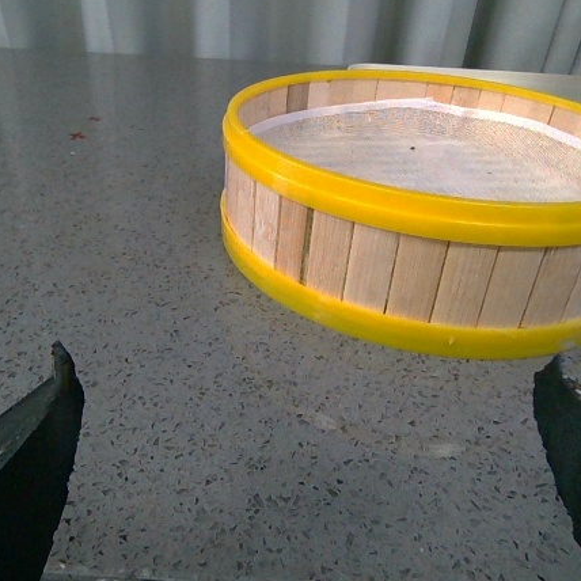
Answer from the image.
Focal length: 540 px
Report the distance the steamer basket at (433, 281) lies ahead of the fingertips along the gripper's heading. about 9.7cm
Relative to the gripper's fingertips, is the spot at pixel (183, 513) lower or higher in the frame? lower
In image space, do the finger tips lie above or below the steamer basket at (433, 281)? below
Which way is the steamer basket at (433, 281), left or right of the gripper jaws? right
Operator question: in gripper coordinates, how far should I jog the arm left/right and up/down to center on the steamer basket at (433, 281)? right 5.8cm, down 3.5cm
